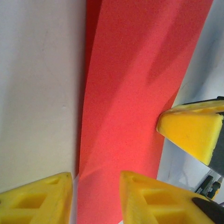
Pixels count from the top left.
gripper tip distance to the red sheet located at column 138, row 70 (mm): 63
